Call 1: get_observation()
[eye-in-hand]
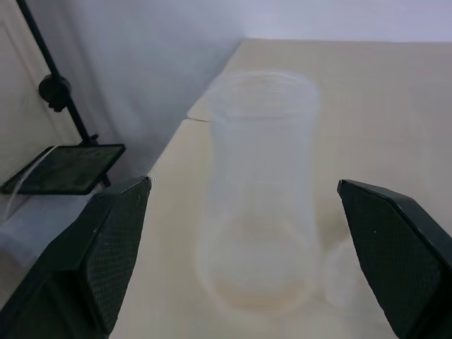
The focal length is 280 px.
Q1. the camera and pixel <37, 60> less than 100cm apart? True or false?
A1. True.

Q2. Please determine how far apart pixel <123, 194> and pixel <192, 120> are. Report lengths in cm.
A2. 31.4cm.

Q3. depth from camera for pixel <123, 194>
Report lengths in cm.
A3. 7.6cm.

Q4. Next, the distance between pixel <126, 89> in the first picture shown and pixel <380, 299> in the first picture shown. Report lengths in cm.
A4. 93.3cm.

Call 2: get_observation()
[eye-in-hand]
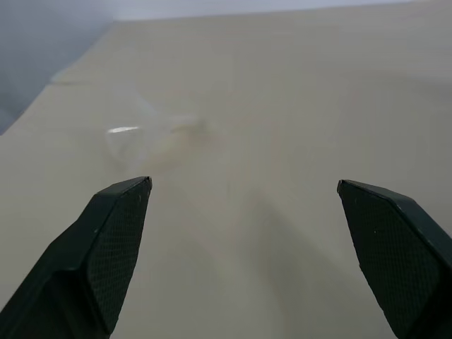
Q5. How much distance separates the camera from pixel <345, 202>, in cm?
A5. 9.8cm.

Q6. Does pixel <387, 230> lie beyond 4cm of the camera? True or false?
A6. True.

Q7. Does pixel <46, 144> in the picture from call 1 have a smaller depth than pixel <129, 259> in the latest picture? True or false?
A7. False.

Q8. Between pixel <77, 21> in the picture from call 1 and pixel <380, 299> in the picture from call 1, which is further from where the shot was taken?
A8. Pixel <77, 21> in the picture from call 1.

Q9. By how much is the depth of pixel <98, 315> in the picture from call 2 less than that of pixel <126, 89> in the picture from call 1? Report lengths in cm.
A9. 82.1cm.

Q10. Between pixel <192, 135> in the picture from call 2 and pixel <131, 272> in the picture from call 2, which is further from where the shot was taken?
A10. Pixel <192, 135> in the picture from call 2.

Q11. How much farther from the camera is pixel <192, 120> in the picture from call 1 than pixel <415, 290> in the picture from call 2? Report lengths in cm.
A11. 31.7cm.

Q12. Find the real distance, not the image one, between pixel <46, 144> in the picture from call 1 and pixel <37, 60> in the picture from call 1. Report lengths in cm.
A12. 23.6cm.

